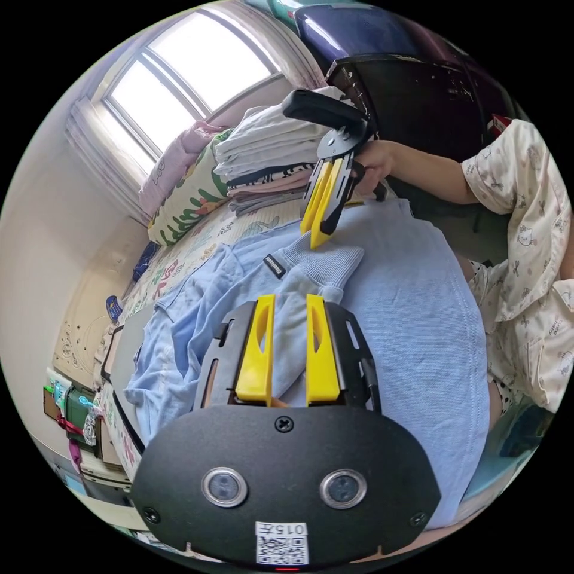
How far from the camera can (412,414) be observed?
0.308 feet

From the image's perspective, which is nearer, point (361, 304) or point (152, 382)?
point (361, 304)

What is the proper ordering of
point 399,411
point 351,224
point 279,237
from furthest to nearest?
point 279,237 > point 351,224 > point 399,411

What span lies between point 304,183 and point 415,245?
323mm

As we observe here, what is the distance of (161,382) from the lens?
267mm

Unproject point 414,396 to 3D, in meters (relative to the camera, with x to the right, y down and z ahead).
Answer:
(0.104, 0.086, 0.101)

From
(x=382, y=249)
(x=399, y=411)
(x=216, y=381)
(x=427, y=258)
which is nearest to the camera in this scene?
(x=216, y=381)

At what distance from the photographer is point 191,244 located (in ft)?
2.296

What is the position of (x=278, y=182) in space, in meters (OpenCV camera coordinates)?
(-0.031, -0.301, 0.400)

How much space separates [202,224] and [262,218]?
585mm

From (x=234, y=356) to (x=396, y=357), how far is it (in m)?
0.135

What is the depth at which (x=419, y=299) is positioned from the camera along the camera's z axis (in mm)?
140

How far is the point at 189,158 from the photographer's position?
636 millimetres

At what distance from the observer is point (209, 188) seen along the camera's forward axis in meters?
0.685

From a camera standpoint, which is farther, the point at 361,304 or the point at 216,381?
the point at 361,304

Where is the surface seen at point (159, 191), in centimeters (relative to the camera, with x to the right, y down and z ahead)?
(-87.5, -68.6, 79.5)

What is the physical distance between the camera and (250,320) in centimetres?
9.7

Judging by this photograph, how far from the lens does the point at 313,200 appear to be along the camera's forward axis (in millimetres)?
216

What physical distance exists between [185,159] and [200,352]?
102.6 centimetres

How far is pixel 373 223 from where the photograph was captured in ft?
0.738

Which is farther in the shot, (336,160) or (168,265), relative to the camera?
(168,265)

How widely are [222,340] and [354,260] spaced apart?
0.546 ft

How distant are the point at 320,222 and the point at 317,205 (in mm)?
32
